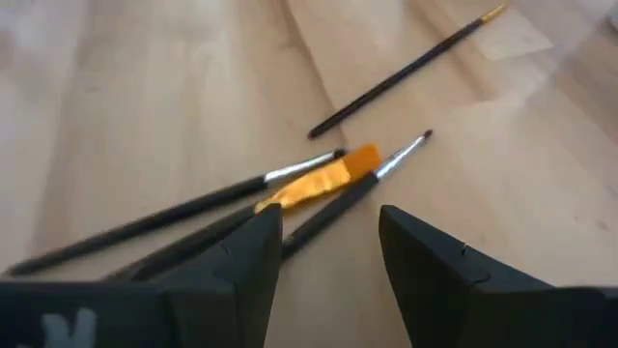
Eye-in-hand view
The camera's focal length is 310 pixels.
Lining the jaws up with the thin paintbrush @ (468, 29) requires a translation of 3.4 inches right and 2.9 inches up.
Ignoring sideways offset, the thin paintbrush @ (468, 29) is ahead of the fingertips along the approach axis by 4.2 inches.
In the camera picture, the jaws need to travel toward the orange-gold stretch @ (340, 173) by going up.
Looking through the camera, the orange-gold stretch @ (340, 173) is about 5.1 inches away.
